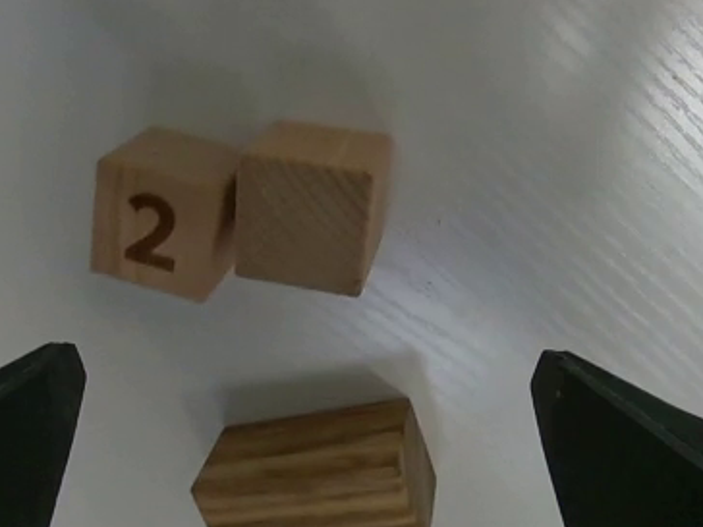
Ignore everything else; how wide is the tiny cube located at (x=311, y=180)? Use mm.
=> Around 32mm.
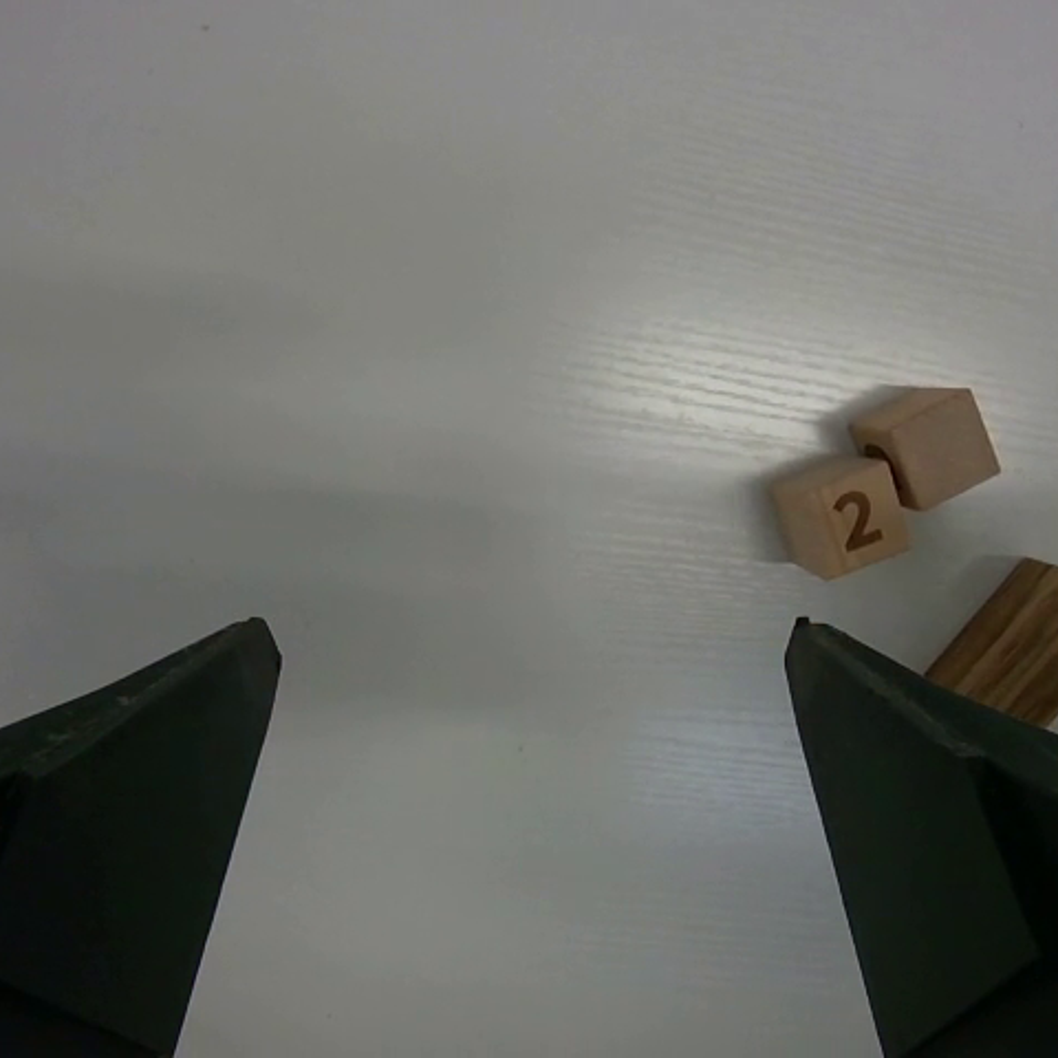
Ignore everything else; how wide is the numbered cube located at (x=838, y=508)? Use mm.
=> Around 38mm.
